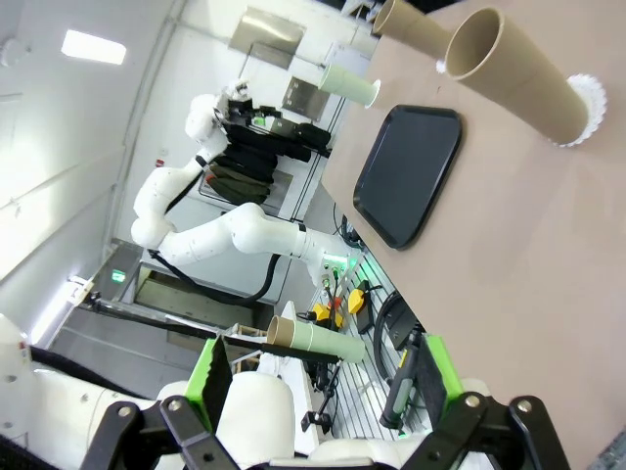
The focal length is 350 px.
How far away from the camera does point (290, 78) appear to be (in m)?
4.028

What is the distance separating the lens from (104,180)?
140.59 inches

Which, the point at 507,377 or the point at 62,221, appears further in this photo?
the point at 62,221

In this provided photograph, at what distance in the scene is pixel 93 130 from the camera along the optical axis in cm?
300.9

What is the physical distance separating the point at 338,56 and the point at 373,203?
12.243 feet

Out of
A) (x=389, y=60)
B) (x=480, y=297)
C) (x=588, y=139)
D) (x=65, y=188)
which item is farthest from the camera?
(x=65, y=188)

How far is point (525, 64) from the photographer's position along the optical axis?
25.0 centimetres

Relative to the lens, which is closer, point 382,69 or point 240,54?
point 382,69

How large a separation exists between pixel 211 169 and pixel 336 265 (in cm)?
346.4

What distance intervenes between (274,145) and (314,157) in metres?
0.596

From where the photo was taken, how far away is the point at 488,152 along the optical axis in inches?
17.74

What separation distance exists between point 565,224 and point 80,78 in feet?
11.385

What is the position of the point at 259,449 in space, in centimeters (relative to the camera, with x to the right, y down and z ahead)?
(-6.4, 23.6, 35.7)

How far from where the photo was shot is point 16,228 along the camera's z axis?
2.044 meters

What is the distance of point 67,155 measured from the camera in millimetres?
2675

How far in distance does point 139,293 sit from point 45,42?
387.7 centimetres

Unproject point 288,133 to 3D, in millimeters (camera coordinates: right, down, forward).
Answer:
(-330, -1353, 4189)

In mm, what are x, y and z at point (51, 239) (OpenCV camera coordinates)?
(-2623, -50, 2839)

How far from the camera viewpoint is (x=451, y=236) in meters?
0.486

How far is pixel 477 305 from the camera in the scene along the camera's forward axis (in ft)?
1.304

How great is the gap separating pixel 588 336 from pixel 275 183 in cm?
442.8

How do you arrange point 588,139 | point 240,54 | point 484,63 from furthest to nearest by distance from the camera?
1. point 240,54
2. point 588,139
3. point 484,63
